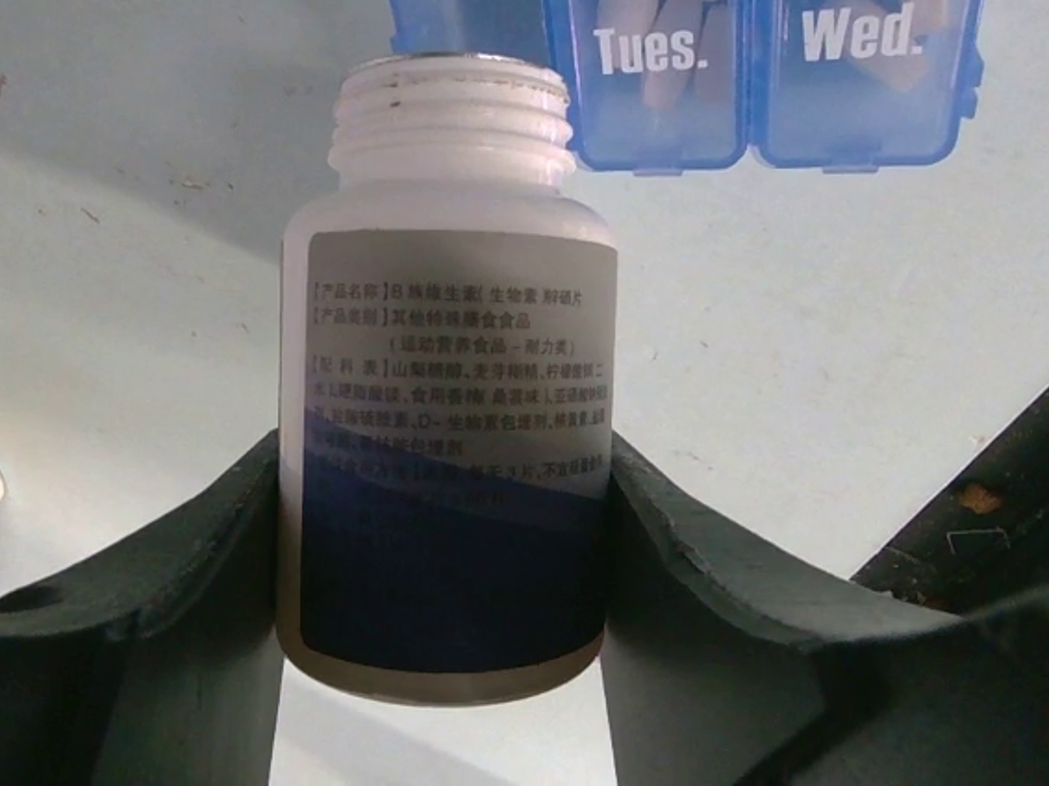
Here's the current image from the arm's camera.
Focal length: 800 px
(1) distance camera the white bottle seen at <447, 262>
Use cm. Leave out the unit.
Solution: 9.8
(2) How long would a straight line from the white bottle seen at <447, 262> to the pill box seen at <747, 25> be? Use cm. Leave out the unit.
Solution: 5.7
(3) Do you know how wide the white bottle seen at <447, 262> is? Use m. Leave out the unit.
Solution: 0.045
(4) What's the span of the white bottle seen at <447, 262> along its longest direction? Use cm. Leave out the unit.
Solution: 8.2
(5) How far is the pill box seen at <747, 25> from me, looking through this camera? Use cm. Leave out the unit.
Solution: 11.3
